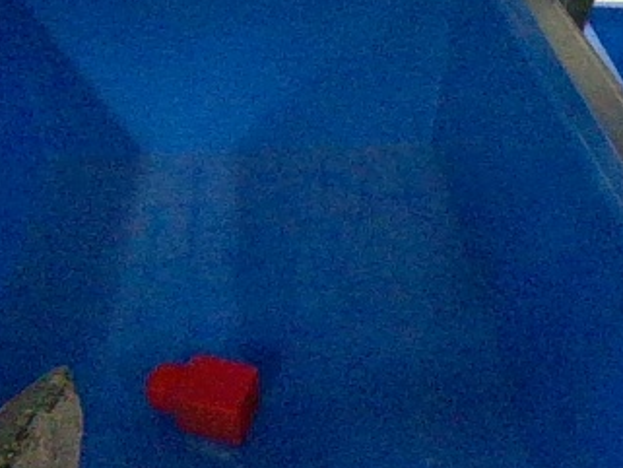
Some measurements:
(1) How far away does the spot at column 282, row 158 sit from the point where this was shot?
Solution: 63.1cm.
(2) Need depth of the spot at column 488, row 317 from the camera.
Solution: 49.7cm.
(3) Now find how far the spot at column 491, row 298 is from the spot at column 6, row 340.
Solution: 30.6cm.
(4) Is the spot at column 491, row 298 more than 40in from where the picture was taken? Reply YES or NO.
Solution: NO.
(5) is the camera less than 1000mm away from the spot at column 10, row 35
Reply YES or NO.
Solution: YES.
